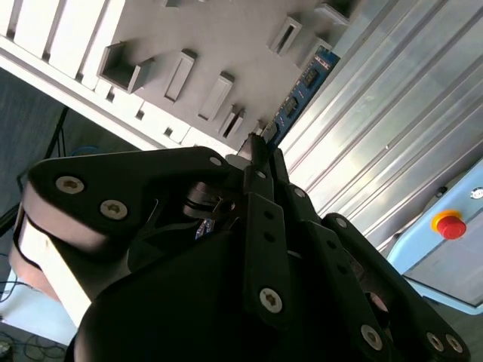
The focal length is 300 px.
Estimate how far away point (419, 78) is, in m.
0.329
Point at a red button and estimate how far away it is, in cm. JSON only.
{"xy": [451, 228], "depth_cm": 36.1}
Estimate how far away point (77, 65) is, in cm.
34.2
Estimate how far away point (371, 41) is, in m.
0.313
